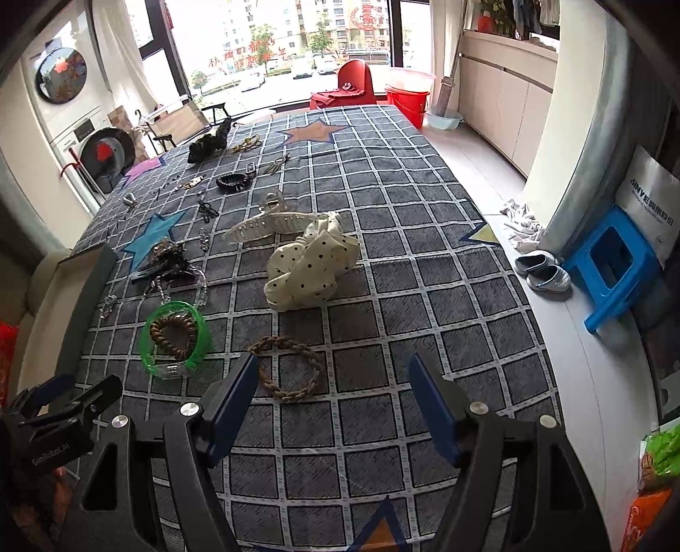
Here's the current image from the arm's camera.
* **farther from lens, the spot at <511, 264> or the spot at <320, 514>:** spot at <511, 264>
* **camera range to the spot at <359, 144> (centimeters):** 37.7
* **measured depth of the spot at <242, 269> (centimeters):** 25.1
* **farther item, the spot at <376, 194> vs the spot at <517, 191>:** spot at <517, 191>
